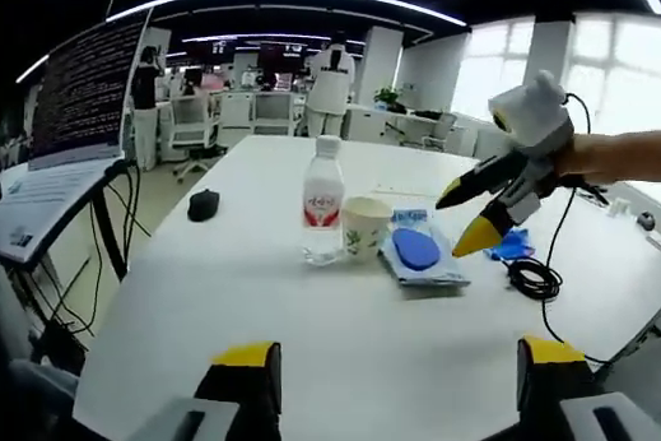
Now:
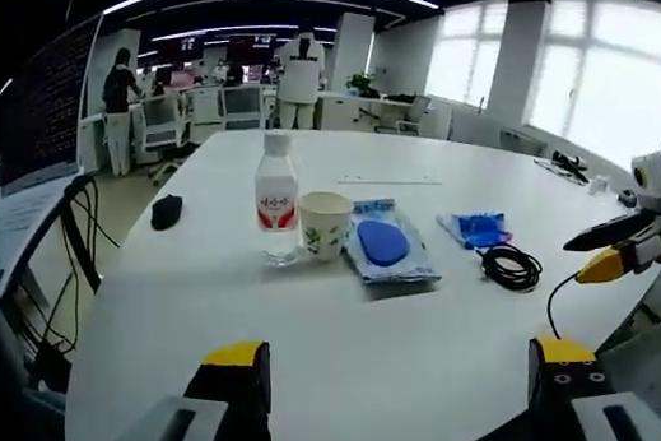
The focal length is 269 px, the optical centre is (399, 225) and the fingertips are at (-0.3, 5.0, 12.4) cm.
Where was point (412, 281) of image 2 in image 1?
[444, 284]
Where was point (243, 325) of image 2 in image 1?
[276, 318]
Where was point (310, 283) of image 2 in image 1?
[345, 281]
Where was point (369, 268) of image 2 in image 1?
[404, 271]
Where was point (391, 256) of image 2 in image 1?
[424, 262]
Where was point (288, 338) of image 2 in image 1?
[318, 331]
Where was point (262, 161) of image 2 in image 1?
[312, 163]
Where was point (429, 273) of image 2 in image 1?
[459, 278]
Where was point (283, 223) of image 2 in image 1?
[327, 223]
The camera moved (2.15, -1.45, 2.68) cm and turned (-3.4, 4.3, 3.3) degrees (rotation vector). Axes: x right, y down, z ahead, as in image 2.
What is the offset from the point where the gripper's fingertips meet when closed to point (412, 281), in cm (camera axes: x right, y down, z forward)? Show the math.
Match in image 1: (444, 284)
Lens distortion: too large to triangulate
Depth ~ 36.4 cm
Right of the camera = (x - centre x) * depth / focal length = (412 - 399) * 36.4 / 269 = 1.8 cm
Down from the camera = (y - centre y) * depth / focal length = (281 - 225) * 36.4 / 269 = 7.6 cm
Offset = (right, down, depth) - fingertips = (1.8, 7.6, 36.4) - (-0.3, 5.0, 12.4) = (2.1, 2.6, 24.0) cm
Between the fingers? no
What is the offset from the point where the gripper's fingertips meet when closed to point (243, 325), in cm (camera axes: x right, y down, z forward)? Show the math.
Match in image 1: (276, 318)
Lens distortion: too large to triangulate
Depth ~ 24.3 cm
Right of the camera ~ -17.0 cm
Down from the camera ~ 10.9 cm
Offset = (right, down, depth) - fingertips = (-17.0, 10.9, 24.3) - (-0.3, 5.0, 12.4) = (-16.7, 5.9, 11.9) cm
Between the fingers? no
